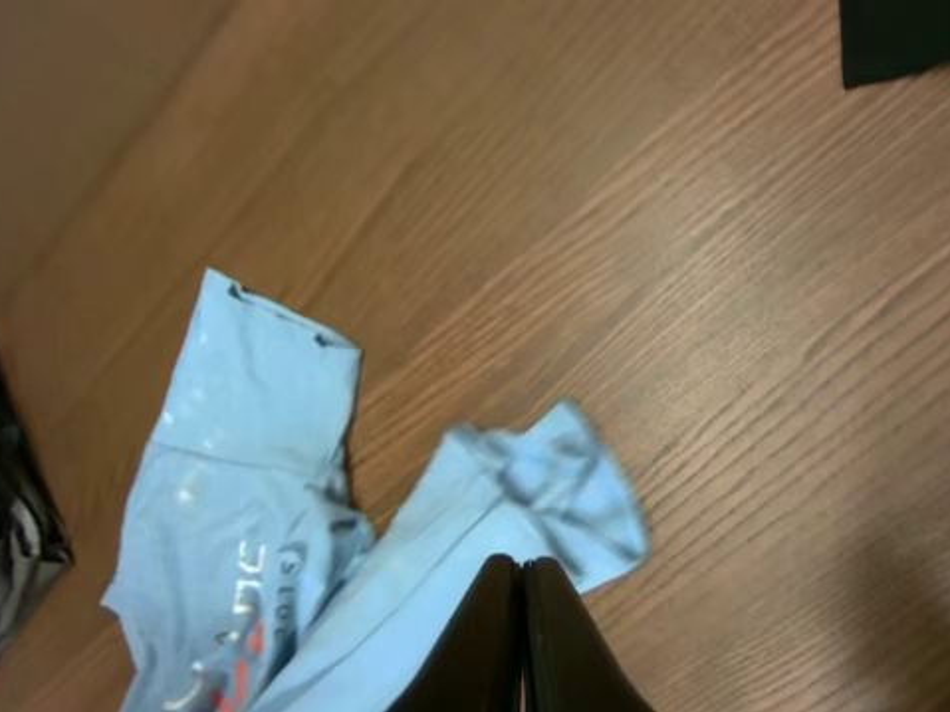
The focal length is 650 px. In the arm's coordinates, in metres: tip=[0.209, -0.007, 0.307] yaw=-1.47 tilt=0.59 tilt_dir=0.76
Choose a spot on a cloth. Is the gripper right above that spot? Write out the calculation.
Cloth: at (907, 36)
Where the gripper would land: (722, 426)
Offset right in the image ~ 0.102 m
Offset up in the image ~ 0.220 m
Image right, in the arm's axes = (cos(yaw), sin(yaw)) = (cos(-1.47), sin(-1.47)) = (0.101, -0.995)
Image up, in the arm's axes = (-sin(yaw), cos(yaw)) = (0.995, 0.101)
Move = offset right * image right + offset up * image up = 0.102 * (0.101, -0.995) + 0.220 * (0.995, 0.101) = (0.229, -0.079) m
New position = tip + move = (0.209, -0.007) + (0.229, -0.079) = (0.438, -0.086) m
Length of the move = sqrt(0.229**2 + (-0.079)**2) = 0.242 m
Lined up (within 0.02 m)? 0.242 >= 0.02, so no
